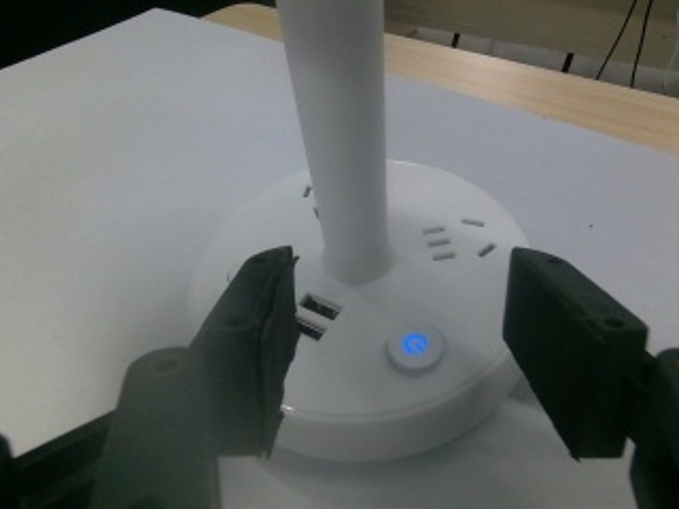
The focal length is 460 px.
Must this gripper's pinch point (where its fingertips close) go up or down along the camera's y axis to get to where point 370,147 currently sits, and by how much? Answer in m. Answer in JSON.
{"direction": "up", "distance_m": 0.033}

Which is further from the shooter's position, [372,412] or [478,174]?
[478,174]

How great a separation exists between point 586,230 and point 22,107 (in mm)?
364

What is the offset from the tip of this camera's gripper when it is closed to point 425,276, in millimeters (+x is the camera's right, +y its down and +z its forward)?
(13, 0, 30)

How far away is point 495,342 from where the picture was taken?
124 mm

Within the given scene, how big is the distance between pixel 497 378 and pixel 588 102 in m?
0.250

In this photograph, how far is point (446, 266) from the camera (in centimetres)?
14.4

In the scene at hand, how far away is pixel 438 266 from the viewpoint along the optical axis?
0.145 m

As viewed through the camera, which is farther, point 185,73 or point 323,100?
point 185,73

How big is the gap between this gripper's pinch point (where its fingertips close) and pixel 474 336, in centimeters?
3.2

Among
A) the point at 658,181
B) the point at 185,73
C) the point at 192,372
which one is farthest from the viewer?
the point at 185,73

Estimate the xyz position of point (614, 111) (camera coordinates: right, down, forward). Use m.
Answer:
(0.175, -0.091, 0.284)

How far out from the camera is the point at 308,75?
0.100 m

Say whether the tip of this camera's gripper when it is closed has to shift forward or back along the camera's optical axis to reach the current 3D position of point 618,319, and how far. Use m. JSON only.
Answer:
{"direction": "back", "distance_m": 0.046}

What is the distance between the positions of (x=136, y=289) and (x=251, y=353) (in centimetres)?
14.1

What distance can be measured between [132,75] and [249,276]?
0.322 metres

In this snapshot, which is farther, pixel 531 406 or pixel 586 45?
pixel 586 45

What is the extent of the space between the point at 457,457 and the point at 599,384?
78mm

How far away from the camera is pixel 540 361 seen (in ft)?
0.270

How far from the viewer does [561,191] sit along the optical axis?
0.678ft

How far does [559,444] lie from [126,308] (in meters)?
0.163

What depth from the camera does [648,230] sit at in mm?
185

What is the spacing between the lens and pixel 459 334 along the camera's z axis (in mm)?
127

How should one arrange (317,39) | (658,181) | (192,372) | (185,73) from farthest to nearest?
(185,73) > (658,181) > (317,39) > (192,372)

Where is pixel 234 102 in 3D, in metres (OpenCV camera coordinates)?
(-0.067, -0.097, 0.299)

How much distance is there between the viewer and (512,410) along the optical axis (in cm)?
14.0

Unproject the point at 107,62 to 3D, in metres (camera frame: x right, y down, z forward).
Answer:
(-0.181, -0.151, 0.367)
